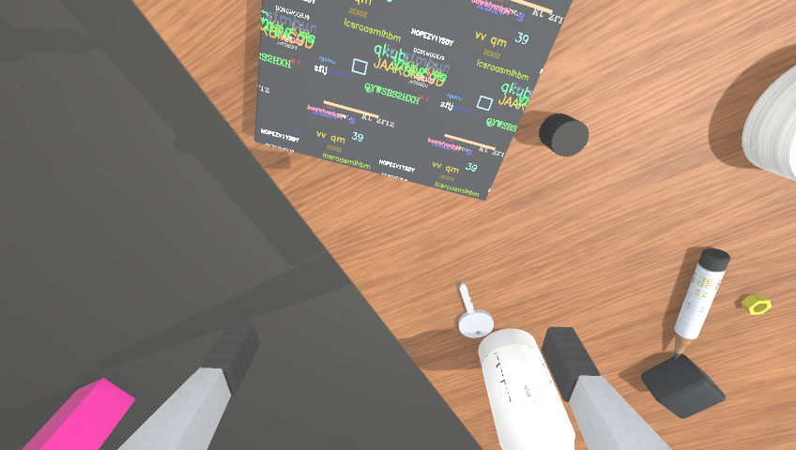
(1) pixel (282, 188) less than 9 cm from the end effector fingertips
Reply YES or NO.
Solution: NO
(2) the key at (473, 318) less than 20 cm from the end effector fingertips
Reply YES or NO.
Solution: YES
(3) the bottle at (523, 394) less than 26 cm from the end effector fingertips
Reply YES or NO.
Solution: YES
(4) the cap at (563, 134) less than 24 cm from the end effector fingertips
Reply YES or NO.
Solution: YES
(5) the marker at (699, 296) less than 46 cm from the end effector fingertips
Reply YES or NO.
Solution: YES
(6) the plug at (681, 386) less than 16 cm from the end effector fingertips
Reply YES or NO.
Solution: NO
